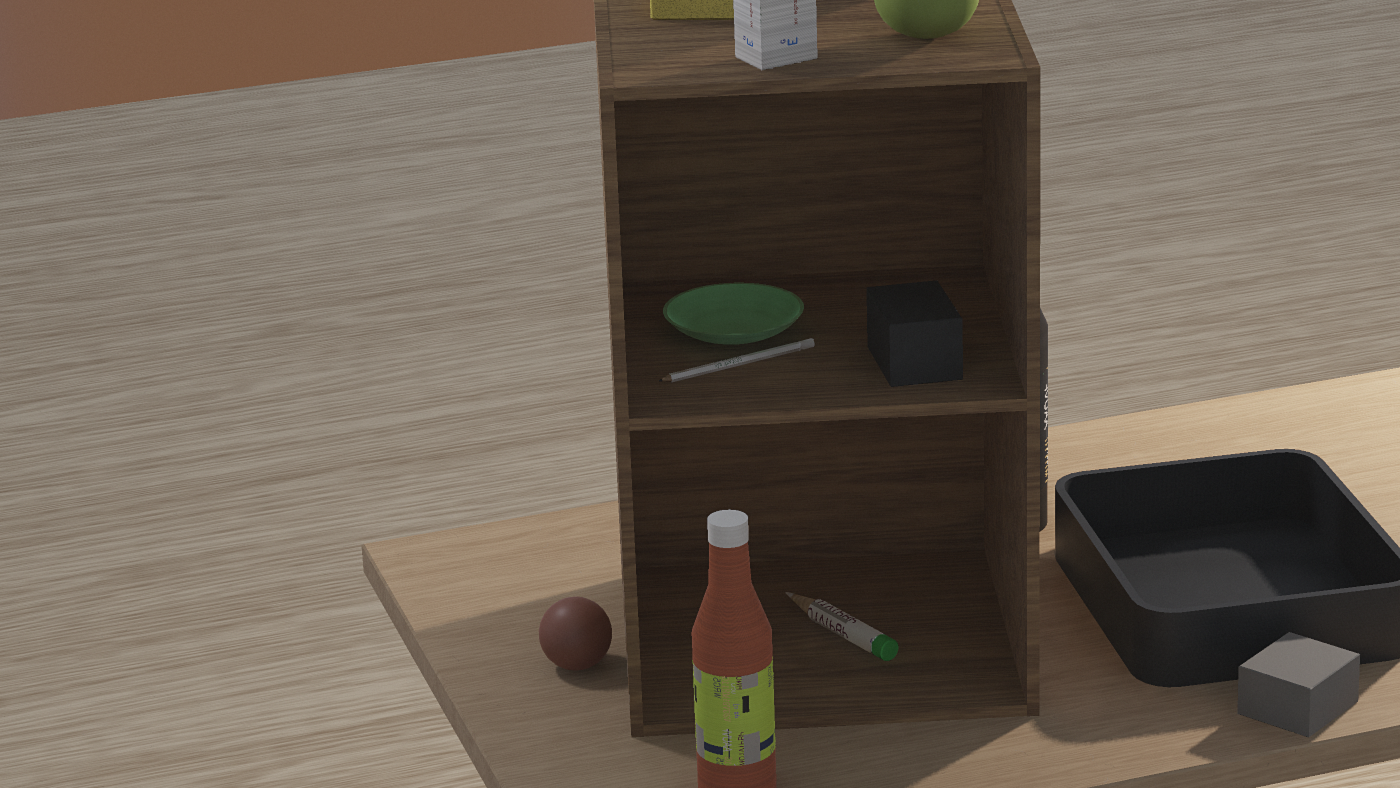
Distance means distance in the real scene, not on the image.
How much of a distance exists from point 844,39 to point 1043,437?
1.785 feet

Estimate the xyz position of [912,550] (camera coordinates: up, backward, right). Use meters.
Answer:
(-0.135, -3.099, 0.183)

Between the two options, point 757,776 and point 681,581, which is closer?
point 757,776

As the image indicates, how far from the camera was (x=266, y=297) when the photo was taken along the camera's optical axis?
20.352ft

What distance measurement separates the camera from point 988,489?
3.044 meters

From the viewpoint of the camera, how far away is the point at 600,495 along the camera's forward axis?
5.405 meters

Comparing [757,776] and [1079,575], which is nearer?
[757,776]

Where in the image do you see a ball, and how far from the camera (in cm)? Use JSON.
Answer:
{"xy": [575, 633], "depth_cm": 290.9}

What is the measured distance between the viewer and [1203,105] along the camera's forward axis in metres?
6.963

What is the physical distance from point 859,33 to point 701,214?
29.8cm

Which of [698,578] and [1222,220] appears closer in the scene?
[698,578]

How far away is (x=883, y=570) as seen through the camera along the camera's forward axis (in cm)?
307.2

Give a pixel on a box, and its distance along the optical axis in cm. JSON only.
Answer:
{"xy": [914, 333], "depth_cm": 275.3}

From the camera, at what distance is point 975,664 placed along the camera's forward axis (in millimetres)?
2908

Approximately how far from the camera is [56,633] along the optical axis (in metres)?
5.045

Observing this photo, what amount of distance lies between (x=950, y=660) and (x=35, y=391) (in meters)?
3.214

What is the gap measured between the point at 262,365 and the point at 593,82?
1.514 meters

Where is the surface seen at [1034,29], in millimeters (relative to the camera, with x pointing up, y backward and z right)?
(753, -7446, 691)

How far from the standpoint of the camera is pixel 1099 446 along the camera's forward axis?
10.883 ft
